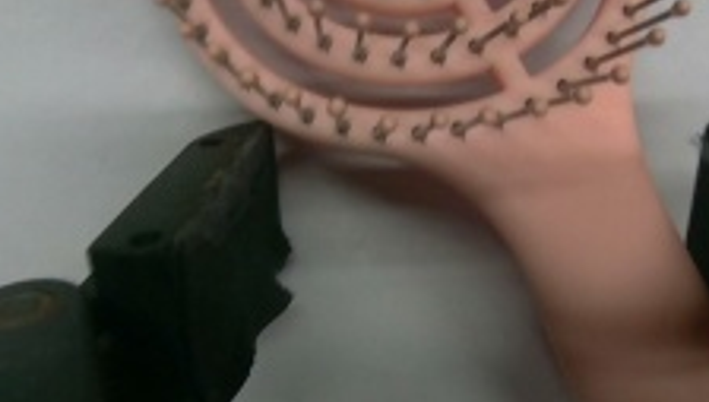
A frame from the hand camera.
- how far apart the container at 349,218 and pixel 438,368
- I can't spot any container.
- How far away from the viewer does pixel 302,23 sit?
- 9.3 cm.
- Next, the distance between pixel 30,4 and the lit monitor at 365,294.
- I can't spot any lit monitor.
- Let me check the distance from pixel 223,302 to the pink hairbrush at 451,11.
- 4.9 cm.
